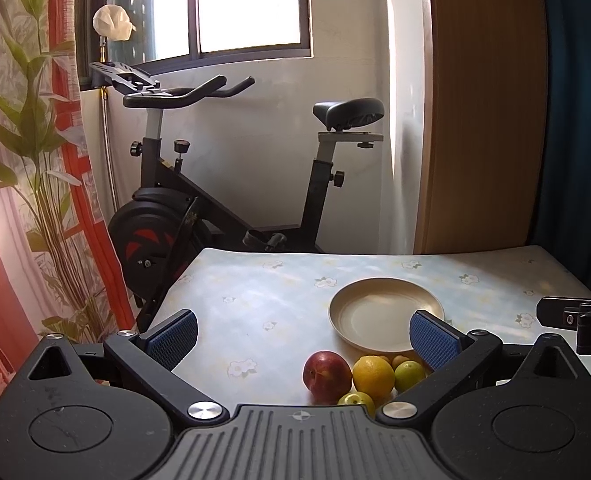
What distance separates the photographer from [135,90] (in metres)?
0.845

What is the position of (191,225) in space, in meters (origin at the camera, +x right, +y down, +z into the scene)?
(-0.348, -0.048, 1.074)

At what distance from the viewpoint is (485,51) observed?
0.528 metres

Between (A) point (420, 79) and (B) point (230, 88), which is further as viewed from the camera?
(B) point (230, 88)

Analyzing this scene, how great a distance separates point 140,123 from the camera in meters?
1.230

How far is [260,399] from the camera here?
0.409m

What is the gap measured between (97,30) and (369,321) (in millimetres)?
1564

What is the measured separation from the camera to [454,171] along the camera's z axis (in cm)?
65.9

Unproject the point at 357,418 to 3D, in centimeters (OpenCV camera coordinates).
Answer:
(1.2, 3.6, 5.9)

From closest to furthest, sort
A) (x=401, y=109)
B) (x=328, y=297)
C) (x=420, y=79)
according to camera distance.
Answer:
(x=328, y=297) < (x=420, y=79) < (x=401, y=109)

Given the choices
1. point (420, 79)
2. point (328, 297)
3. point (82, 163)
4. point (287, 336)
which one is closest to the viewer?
point (287, 336)

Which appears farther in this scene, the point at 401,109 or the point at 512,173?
the point at 401,109

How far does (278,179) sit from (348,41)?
0.616 meters

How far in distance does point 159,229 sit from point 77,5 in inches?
48.14

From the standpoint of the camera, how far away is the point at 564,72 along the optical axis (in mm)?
499

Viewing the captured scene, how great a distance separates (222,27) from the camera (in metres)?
1.182

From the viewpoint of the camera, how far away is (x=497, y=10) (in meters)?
0.477

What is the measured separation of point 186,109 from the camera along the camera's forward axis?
1216mm

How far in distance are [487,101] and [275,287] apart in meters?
0.600

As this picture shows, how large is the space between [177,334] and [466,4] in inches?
29.48

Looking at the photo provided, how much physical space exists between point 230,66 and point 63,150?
72.7cm

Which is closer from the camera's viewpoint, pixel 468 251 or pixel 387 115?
pixel 468 251

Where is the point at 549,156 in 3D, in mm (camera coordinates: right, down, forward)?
(614, -201, 608)
